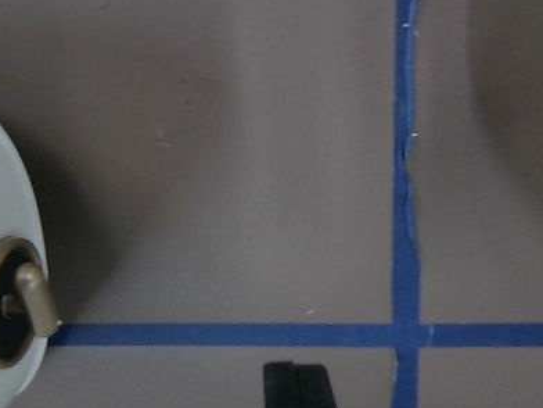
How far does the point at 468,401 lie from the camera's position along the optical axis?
0.25 metres

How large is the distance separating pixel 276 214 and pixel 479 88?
0.08m

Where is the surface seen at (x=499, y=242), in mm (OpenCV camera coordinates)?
(77, 13, 220)

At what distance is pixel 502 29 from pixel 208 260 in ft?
0.41

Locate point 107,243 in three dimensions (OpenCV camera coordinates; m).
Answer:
(-0.060, 0.014, 0.235)

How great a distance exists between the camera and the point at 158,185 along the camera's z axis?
0.735 ft

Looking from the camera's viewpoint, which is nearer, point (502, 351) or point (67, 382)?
point (502, 351)

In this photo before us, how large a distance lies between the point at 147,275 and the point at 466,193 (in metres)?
0.12

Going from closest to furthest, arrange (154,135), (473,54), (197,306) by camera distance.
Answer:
1. (473,54)
2. (154,135)
3. (197,306)

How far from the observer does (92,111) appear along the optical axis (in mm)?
216

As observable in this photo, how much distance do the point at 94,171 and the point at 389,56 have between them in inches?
4.26

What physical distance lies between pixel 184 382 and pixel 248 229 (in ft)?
0.24

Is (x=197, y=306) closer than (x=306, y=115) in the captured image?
No

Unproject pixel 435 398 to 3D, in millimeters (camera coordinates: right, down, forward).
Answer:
(62, 73, 247)

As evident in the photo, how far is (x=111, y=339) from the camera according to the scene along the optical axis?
25.1 cm

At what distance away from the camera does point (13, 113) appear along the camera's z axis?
0.717 ft

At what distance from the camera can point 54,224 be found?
234mm

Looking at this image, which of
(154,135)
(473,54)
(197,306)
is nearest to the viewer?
(473,54)

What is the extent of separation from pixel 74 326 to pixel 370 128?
13.8cm

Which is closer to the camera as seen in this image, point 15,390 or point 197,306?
point 15,390

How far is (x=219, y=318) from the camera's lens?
243 mm

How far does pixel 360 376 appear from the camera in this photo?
0.25 m

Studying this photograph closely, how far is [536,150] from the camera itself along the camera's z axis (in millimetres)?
206
